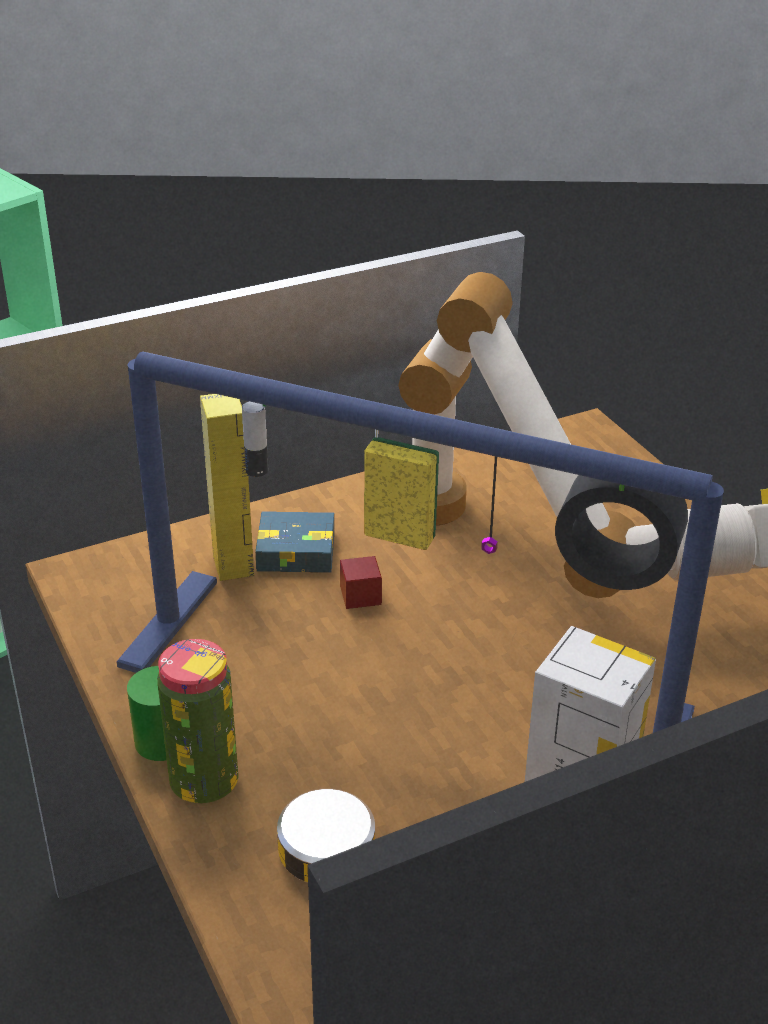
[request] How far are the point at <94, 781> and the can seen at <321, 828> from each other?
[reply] 3.2 feet
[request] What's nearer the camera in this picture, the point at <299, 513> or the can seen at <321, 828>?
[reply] The can seen at <321, 828>
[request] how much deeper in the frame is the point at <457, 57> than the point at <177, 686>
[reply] 10.4 feet
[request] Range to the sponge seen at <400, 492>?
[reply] 4.0 feet
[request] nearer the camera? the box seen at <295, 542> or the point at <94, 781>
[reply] The box seen at <295, 542>
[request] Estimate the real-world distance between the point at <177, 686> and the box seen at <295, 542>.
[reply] 1.3 feet
